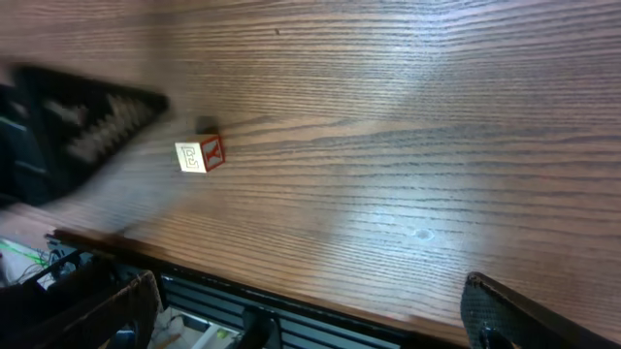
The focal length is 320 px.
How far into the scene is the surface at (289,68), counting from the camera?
0.255m
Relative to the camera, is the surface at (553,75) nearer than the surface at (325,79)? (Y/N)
Y
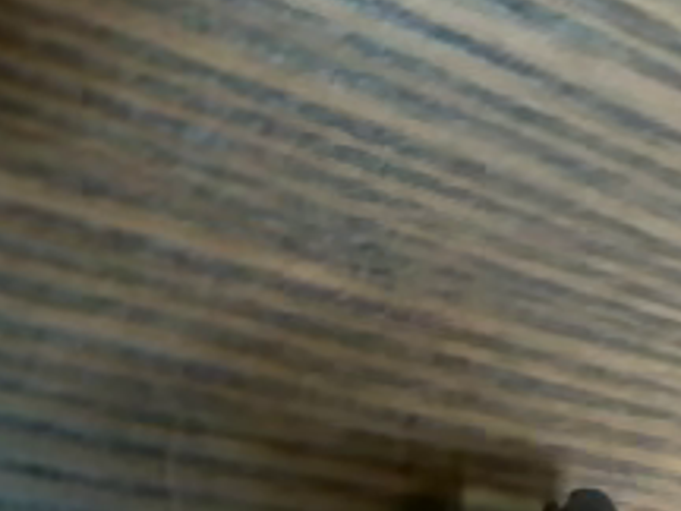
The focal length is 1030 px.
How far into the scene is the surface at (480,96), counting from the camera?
0.078m
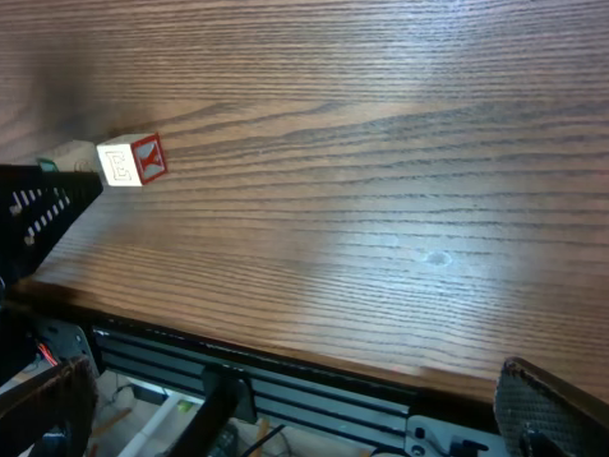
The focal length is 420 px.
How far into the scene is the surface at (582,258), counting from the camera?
0.227m
